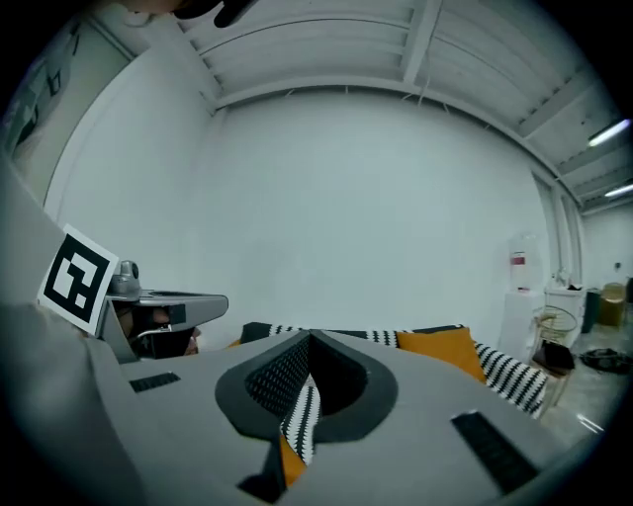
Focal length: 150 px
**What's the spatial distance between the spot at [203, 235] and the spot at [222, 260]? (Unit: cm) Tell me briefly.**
approx 28.9cm

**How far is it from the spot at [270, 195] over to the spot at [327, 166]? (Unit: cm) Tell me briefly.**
About 45.1cm apart.

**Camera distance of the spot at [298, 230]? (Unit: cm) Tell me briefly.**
The depth is 94.9cm.

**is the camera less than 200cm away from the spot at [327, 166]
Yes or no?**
Yes

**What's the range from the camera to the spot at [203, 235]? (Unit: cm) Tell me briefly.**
It's about 103.4cm away.

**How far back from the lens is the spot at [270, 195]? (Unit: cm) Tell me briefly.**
It's roughly 98.9cm from the lens.

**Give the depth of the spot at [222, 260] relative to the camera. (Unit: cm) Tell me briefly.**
It's 99.8cm away.

